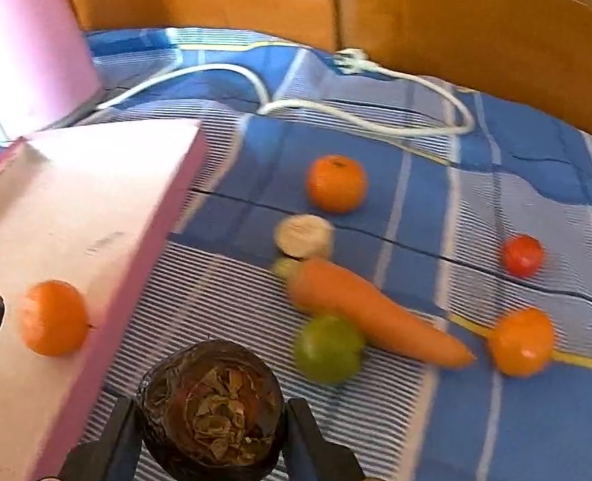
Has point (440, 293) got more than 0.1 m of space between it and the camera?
yes
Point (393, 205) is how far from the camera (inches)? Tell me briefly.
Seen from the camera, point (393, 205) lies at a depth of 11.2 in.
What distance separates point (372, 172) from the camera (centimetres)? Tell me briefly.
Point (372, 172) appears at a camera distance of 30.5 cm.
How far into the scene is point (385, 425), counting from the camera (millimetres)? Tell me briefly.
Point (385, 425) lies at roughly 174 mm from the camera.
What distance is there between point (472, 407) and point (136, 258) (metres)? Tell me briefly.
The segment joining point (472, 407) and point (136, 258) has a length of 0.189 m.
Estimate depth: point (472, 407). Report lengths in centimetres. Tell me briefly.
Along the camera's viewing axis, point (472, 407) is 18.1 cm out.
